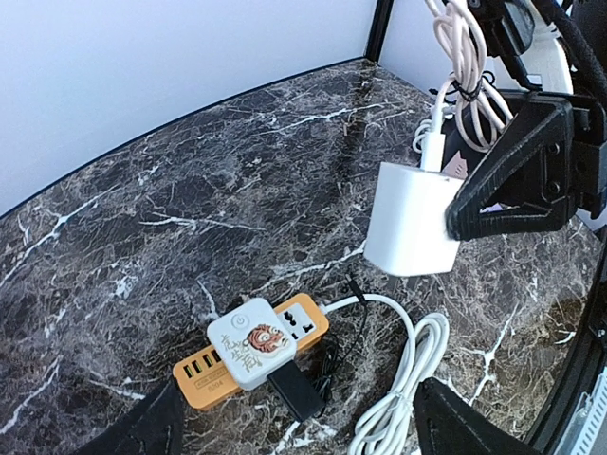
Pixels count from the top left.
If this photo were printed on thin paper and viewed from the front, which side would the orange socket strip at (205, 381) be on, right or left?
=> left
Which side of the orange socket strip at (205, 381) do I put my fingers on to slide it farther from the gripper, left or right, in the camera view?
=> right
